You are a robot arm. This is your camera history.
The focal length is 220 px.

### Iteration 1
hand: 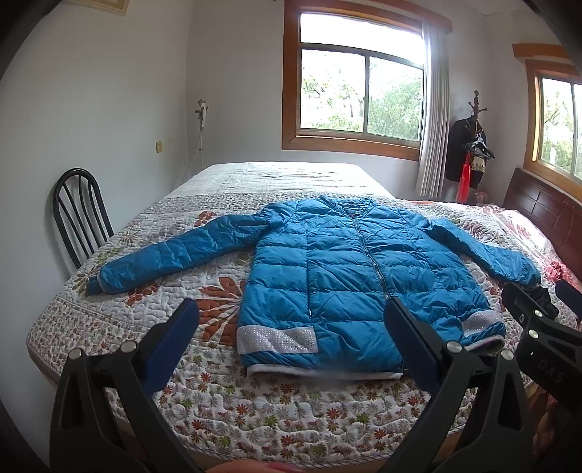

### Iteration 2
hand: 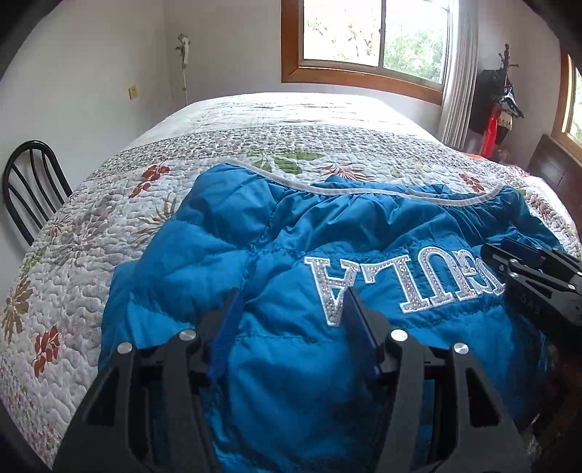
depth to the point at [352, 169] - 322 millimetres
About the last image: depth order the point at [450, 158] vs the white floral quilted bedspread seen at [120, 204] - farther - The point at [450, 158]
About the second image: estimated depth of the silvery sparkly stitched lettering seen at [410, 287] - 118 millimetres
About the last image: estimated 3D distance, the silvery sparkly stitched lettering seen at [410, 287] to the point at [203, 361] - 114 millimetres
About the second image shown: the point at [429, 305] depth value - 106 millimetres
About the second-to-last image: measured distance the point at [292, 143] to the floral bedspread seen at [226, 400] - 2133 millimetres
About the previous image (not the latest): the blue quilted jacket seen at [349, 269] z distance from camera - 383 millimetres
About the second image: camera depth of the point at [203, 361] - 65 millimetres
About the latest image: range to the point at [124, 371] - 48 millimetres
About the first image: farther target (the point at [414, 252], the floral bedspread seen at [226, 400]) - The point at [414, 252]
